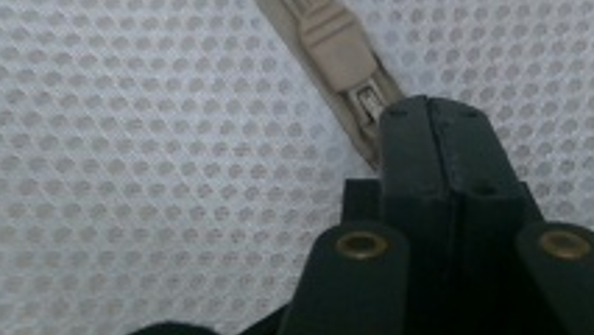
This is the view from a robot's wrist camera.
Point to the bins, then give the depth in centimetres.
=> not found
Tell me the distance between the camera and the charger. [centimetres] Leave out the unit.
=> not in frame
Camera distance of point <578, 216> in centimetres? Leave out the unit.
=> 9.8
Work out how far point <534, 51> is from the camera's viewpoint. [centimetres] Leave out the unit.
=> 10.0
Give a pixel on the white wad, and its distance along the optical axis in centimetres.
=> can't see any white wad
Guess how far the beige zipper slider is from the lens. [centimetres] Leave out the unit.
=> 10.4
